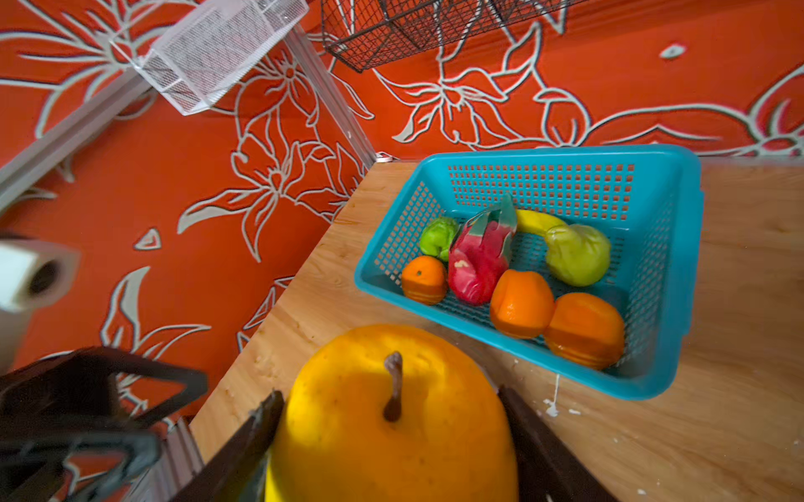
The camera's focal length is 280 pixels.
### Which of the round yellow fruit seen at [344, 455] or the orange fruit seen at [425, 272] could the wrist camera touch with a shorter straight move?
the round yellow fruit

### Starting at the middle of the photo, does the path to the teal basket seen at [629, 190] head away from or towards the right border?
towards

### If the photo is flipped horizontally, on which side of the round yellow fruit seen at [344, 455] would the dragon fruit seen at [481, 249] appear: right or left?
left

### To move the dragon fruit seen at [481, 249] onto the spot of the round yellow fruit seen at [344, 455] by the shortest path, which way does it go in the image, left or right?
left

